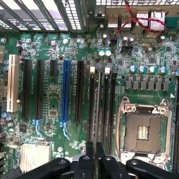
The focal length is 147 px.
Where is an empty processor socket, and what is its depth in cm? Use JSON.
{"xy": [145, 130], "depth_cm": 21.4}
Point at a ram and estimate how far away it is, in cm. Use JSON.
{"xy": [96, 108], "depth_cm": 21.6}
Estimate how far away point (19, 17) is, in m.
0.181
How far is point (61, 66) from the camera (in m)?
0.225
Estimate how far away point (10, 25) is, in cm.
20.9
